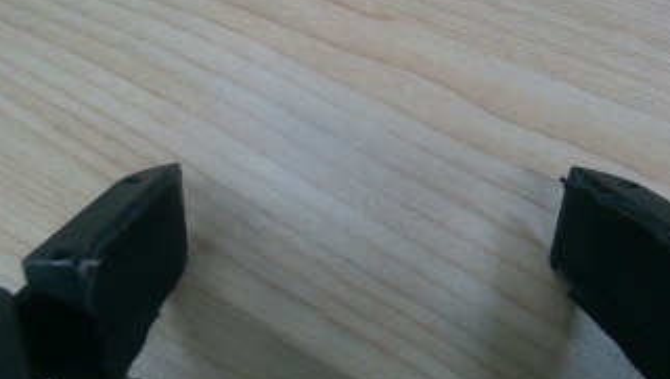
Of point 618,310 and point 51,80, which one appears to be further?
point 51,80

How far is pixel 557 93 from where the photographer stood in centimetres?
12.2

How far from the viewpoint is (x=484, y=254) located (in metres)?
0.106

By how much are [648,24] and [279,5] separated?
107 millimetres

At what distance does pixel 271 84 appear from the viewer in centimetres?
12.4

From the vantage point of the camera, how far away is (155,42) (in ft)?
0.426

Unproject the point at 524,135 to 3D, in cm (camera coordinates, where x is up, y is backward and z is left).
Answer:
(1.4, -11.8, -4.9)

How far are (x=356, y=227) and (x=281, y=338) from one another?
0.030 metres

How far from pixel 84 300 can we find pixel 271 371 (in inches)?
1.70

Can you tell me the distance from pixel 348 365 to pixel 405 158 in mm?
51

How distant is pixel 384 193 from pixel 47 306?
7.3 centimetres

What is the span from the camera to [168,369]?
3.65 inches

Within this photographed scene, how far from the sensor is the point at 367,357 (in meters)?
0.096

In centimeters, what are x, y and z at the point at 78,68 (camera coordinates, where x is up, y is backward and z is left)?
(3.5, -12.7, 7.4)

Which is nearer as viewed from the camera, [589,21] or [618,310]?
[618,310]

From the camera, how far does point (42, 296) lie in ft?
0.207

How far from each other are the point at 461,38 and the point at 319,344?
0.299 feet

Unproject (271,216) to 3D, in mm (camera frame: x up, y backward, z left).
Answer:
(-6, -110, 15)

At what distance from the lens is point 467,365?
0.314 feet

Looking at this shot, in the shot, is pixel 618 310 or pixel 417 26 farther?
pixel 417 26

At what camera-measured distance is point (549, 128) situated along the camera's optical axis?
0.118m
